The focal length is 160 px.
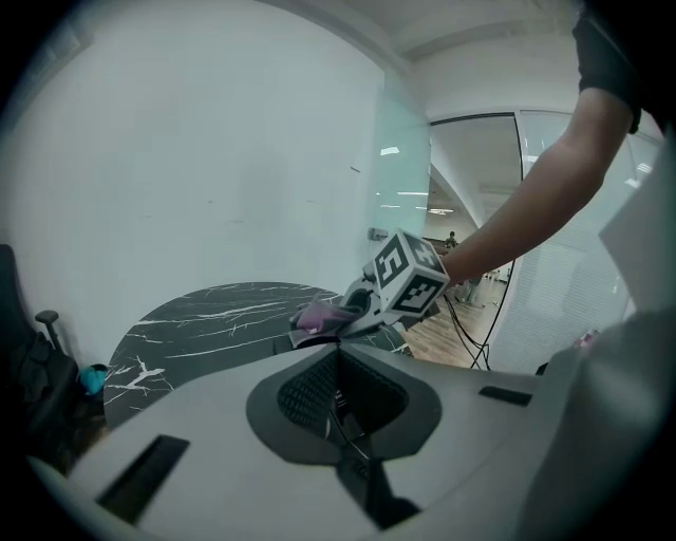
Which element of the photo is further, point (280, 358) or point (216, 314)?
point (216, 314)

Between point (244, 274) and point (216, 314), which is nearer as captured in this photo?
point (216, 314)

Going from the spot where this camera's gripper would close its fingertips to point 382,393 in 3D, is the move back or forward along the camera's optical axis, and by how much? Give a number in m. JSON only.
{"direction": "back", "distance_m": 0.044}

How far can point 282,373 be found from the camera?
6.8 cm

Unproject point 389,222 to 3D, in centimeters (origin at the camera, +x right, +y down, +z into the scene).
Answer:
(41.6, -36.2, 121.2)

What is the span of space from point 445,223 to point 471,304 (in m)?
2.59

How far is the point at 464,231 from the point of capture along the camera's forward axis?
3.95m

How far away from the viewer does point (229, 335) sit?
35.1cm

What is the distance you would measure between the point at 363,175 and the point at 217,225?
2.966ft

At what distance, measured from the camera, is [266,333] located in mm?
394

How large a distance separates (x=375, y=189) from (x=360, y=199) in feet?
0.54

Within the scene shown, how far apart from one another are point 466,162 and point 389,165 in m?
2.74

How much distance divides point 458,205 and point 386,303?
457.6 centimetres

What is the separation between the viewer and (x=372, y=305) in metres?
0.23

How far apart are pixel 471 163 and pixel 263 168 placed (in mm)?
3838

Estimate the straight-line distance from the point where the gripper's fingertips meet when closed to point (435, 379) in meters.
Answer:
0.06

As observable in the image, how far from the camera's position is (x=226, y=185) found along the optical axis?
56.2 centimetres

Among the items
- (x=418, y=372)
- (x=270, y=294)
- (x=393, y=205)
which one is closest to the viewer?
(x=418, y=372)

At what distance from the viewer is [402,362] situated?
0.08 meters

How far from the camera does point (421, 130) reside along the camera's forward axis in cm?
117.5

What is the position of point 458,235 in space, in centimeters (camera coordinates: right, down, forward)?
(362.8, -97.3, 403.0)

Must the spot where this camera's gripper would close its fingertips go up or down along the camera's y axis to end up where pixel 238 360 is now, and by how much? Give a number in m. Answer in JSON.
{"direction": "down", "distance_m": 0.150}

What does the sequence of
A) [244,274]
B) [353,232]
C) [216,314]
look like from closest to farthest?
1. [216,314]
2. [244,274]
3. [353,232]

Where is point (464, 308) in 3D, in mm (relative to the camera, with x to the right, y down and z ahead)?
(2815, 894, 2932)

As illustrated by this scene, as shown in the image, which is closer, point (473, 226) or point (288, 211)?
point (288, 211)

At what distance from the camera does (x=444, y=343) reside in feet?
5.52

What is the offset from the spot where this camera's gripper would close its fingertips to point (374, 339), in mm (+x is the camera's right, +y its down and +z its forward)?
(101, 156, 324)
